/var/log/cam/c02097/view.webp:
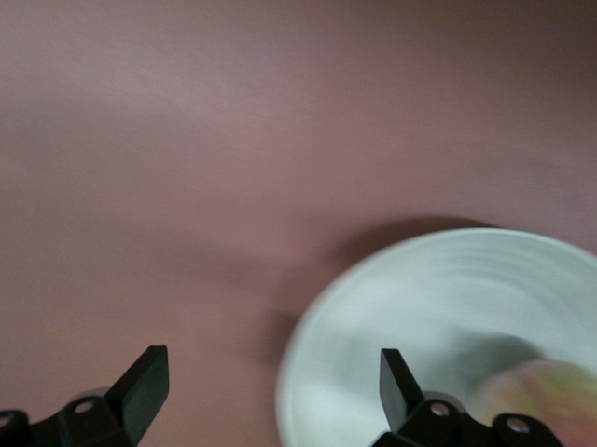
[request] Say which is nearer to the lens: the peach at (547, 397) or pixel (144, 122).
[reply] The peach at (547, 397).
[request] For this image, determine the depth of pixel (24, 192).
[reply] 246mm.
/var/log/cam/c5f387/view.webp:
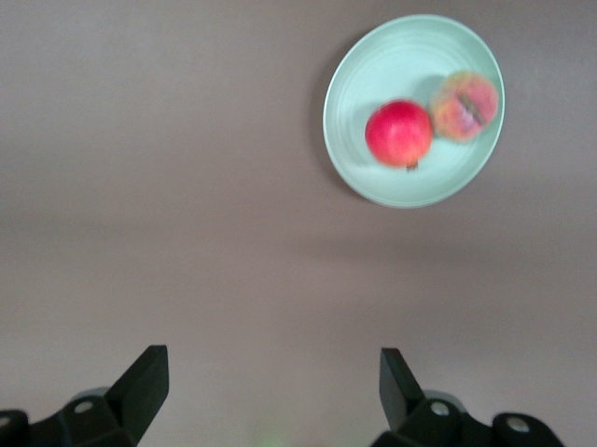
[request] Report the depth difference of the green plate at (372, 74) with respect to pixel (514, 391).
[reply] -165mm.
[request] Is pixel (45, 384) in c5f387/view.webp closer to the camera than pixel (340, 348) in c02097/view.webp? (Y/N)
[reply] N.
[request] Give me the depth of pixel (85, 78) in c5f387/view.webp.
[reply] 440mm.
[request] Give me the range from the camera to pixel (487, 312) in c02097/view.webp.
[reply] 225mm.
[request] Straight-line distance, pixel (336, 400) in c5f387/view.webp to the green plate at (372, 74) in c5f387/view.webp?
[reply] 511mm.
